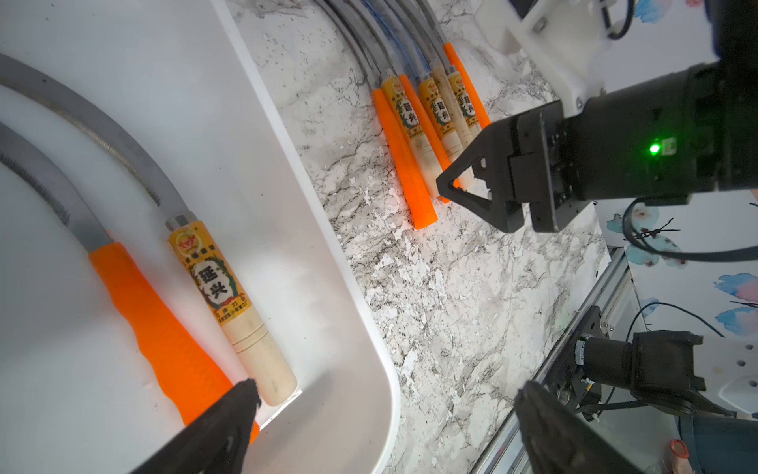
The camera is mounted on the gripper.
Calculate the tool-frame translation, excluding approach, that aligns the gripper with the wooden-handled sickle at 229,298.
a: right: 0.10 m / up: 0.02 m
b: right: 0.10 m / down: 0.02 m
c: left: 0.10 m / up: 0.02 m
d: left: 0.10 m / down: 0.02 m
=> d
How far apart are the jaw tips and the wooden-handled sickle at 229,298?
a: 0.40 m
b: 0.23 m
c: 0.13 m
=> c
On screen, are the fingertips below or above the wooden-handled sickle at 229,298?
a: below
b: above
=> a
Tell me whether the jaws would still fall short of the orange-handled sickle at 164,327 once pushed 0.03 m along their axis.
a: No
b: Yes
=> b
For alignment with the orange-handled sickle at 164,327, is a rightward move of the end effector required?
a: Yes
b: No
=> b
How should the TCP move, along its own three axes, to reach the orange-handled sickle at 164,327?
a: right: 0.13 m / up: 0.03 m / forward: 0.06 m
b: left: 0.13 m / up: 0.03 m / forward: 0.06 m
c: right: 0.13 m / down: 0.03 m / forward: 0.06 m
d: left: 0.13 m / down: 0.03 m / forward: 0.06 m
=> d
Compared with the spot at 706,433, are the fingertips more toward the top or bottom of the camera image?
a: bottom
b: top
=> b
